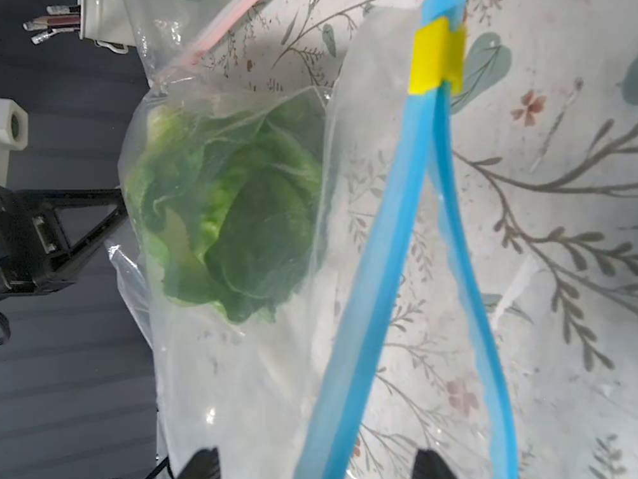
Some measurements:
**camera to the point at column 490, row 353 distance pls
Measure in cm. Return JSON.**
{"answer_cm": 15.0}

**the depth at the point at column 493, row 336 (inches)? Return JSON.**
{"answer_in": 6.1}

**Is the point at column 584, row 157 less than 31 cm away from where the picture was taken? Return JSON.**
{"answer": true}

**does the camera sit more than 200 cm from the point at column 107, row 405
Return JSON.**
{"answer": false}

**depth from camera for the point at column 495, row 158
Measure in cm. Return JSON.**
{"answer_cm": 15.1}

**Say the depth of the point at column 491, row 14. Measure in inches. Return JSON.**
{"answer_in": 5.9}

